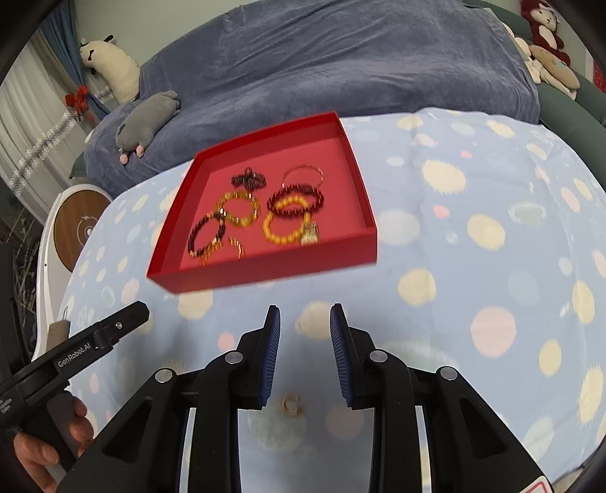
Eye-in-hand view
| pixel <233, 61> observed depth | 85.8 cm. |
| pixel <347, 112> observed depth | 69.2 cm. |
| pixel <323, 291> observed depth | 20.9 cm. |
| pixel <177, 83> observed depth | 97.5 cm. |
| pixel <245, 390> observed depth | 6.6 cm. |
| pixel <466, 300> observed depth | 16.5 cm. |
